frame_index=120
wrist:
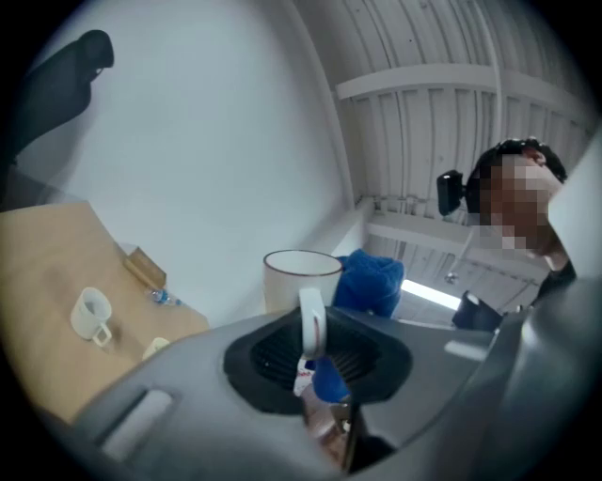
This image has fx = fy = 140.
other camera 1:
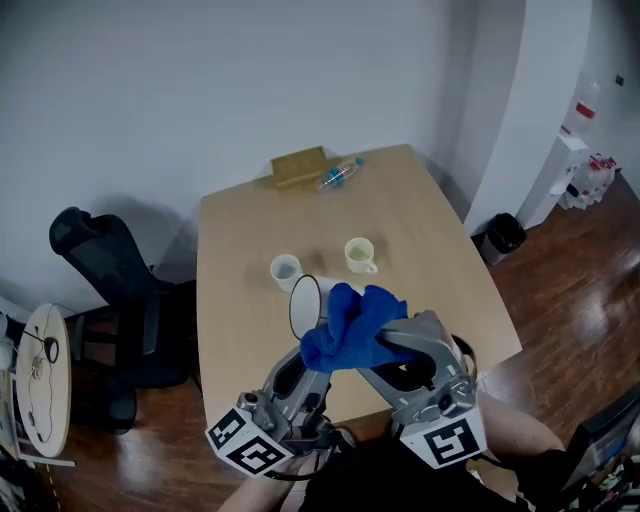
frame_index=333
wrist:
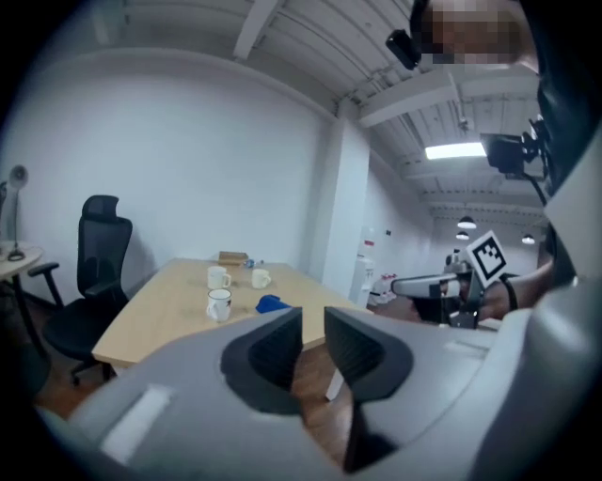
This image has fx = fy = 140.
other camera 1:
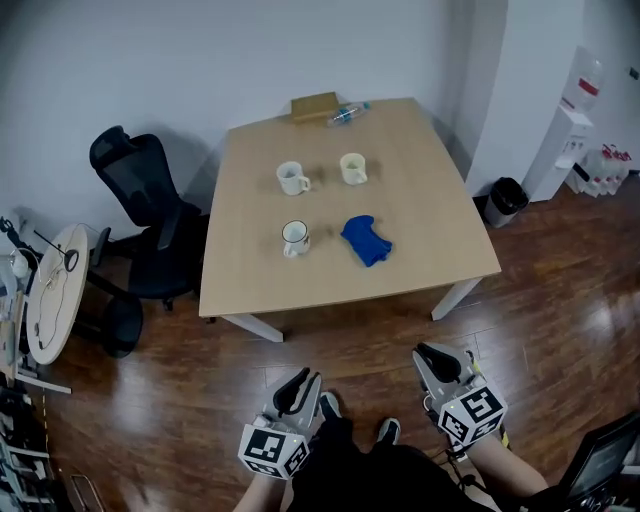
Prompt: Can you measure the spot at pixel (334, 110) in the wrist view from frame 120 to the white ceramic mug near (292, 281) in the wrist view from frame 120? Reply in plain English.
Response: About 1.516 m, straight-line.

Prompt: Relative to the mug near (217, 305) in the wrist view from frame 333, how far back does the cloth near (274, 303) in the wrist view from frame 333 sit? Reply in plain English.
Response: Roughly 0.098 m.

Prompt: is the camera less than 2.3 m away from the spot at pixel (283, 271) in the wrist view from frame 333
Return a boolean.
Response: true

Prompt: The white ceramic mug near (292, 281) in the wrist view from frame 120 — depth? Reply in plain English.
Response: Depth: 0.105 m.

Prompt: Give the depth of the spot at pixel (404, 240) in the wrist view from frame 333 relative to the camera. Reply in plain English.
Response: The depth is 3.124 m.

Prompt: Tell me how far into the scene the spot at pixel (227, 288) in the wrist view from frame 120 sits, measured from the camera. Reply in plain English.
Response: Roughly 0.910 m from the viewpoint.

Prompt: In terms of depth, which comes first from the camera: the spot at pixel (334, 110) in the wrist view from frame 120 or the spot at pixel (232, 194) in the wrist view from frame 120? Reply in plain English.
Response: The spot at pixel (232, 194) in the wrist view from frame 120 sits closer.

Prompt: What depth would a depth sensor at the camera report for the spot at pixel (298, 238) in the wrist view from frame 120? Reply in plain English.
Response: 1.302 m.

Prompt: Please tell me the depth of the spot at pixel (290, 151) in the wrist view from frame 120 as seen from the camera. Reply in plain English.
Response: It's roughly 0.996 m from the lens.

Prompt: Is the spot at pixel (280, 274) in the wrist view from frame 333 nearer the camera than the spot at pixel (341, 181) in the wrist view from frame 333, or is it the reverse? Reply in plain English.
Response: That would be the spot at pixel (280, 274) in the wrist view from frame 333.

